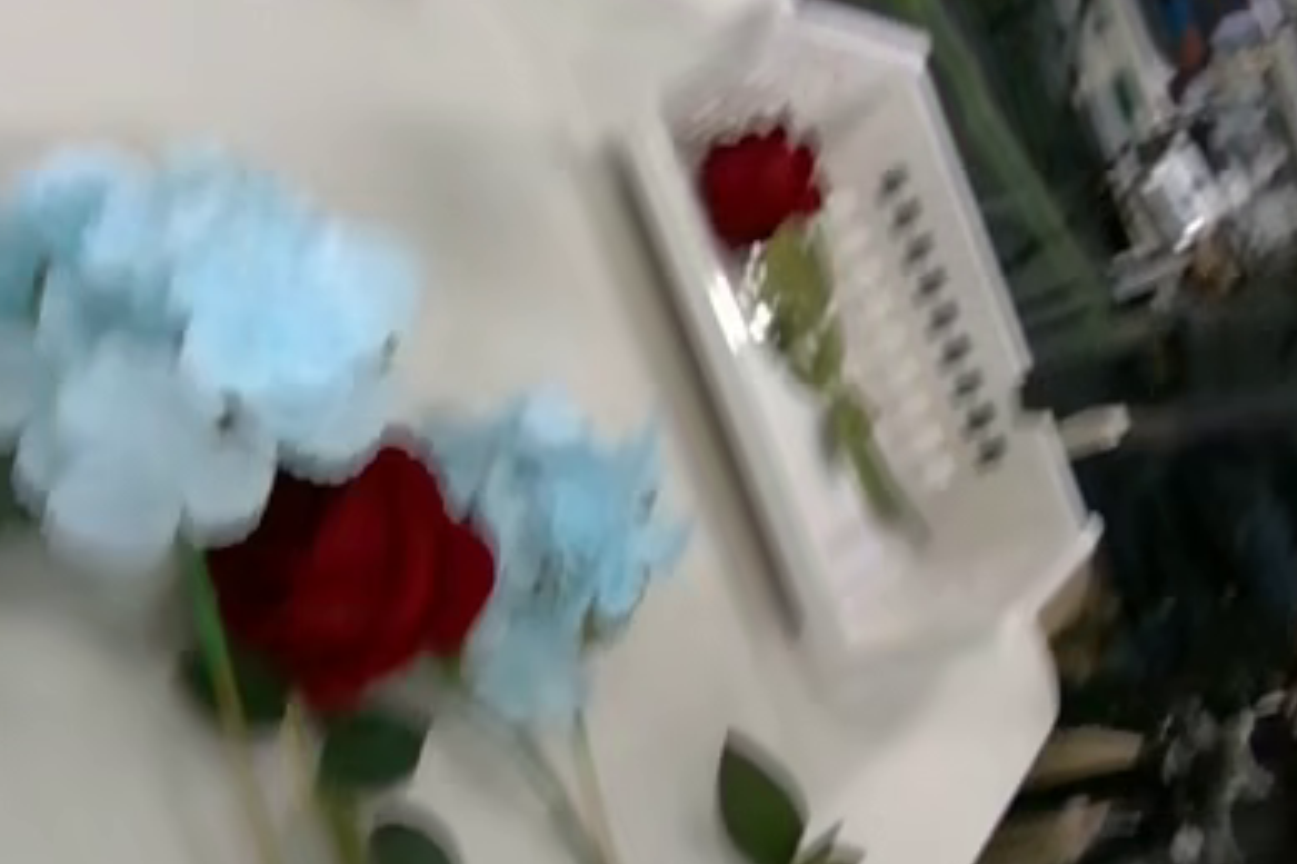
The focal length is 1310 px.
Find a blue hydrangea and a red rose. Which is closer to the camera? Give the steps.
Blue hydrangea: at (571, 535), depth: about 48.3 cm
Red rose: at (378, 572), depth: about 43.3 cm
Depths: 43.3 < 48.3
Closer to the camera: red rose
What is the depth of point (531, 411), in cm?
49.2
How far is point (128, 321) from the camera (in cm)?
34.6
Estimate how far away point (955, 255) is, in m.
0.91
